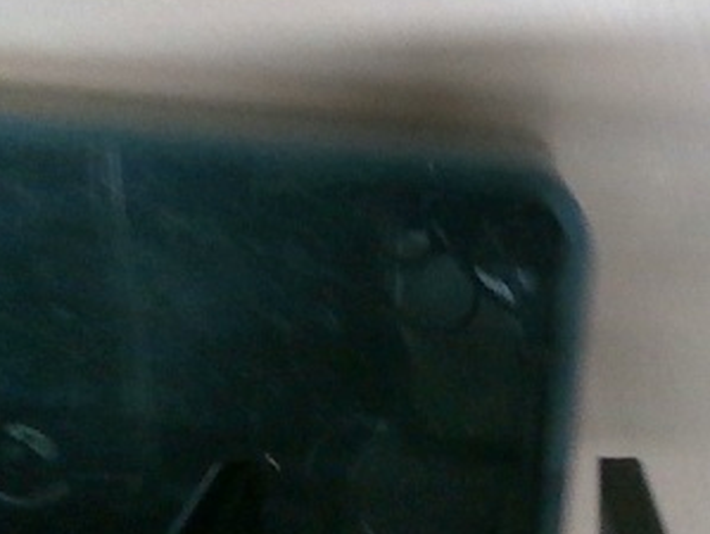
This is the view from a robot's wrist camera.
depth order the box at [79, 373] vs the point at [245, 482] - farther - the box at [79, 373]
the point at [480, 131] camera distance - 9.3in
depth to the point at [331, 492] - 10.4in
